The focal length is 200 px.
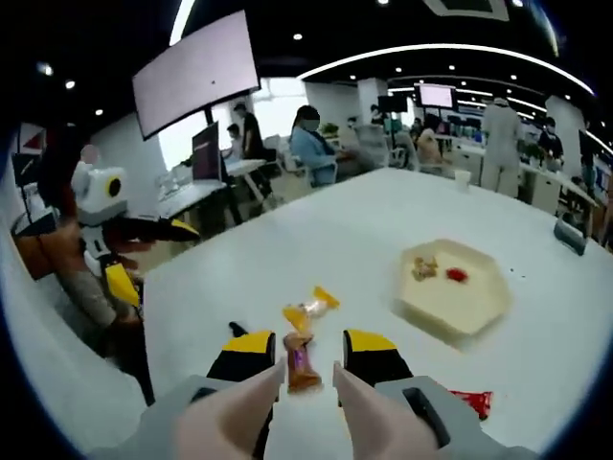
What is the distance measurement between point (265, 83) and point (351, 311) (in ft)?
17.821

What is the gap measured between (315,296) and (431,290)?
0.615 feet

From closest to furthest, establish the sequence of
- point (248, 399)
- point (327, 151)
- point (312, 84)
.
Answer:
point (248, 399)
point (327, 151)
point (312, 84)

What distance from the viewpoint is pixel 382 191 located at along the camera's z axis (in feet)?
2.300

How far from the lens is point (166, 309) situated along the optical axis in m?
0.317

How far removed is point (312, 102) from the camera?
4631 millimetres

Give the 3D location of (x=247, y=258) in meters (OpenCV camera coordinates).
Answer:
(-0.141, 0.047, 0.441)

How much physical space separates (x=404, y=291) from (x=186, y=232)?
0.327 m

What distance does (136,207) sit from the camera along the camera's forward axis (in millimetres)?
2953

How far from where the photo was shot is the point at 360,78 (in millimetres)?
4413

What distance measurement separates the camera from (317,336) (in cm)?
25.1

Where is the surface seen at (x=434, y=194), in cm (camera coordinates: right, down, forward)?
(45.3, -15.8, 62.8)

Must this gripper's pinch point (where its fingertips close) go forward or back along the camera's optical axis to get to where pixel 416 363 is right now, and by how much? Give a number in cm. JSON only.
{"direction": "forward", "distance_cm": 6.0}

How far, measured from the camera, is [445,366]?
169 millimetres

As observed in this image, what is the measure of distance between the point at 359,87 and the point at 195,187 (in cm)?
603.3

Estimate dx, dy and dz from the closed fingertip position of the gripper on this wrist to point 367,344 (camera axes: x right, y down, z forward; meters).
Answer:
(0.017, -0.002, -0.040)

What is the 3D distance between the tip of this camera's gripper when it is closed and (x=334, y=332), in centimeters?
14.8

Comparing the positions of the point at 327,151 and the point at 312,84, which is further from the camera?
the point at 312,84

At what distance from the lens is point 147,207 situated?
309.9cm

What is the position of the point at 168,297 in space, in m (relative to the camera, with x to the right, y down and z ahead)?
(-0.307, 0.130, 0.347)

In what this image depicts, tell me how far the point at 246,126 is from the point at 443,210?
2945mm

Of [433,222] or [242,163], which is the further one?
[242,163]

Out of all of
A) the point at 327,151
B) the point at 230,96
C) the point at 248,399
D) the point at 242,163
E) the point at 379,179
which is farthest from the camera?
the point at 242,163

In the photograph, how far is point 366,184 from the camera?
0.788 metres

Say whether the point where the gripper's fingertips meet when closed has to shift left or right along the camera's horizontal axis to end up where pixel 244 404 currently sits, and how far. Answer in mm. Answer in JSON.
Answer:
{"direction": "left", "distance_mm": 32}

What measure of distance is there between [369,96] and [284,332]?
6274 millimetres

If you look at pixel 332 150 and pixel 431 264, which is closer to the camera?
pixel 431 264
